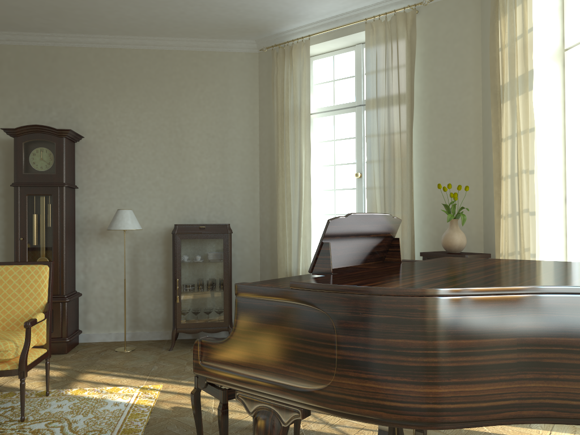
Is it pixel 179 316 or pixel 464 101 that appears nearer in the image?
pixel 464 101

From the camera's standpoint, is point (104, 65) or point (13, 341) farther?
point (104, 65)

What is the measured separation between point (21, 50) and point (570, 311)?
6.28m

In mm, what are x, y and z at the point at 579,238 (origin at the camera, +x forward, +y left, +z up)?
(3736, -2155, -158)

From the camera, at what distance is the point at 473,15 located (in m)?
4.58

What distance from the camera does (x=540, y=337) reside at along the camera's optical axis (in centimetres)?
163

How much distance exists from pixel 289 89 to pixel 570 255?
334 cm

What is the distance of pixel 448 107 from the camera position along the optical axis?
15.5 ft

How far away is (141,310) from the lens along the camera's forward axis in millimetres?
6002

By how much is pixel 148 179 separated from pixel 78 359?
7.09 feet

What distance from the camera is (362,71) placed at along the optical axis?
222 inches

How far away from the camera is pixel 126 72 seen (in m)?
6.01

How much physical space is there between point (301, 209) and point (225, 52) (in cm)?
226

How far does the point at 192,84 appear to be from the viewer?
6.10 metres

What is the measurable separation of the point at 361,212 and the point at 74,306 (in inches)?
133

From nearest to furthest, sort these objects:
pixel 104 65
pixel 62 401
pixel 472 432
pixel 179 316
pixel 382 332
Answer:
pixel 382 332 < pixel 472 432 < pixel 62 401 < pixel 179 316 < pixel 104 65

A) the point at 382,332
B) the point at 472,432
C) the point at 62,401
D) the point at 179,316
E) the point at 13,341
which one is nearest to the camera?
the point at 382,332

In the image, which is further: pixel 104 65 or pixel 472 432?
pixel 104 65

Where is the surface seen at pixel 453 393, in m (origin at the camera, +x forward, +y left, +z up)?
(1.59, -0.52, -0.56)

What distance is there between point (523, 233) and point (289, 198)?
2689 millimetres

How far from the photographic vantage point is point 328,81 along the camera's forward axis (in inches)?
234

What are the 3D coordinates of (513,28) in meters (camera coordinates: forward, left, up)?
(3.72, -1.65, 1.40)

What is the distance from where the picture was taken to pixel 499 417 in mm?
1617
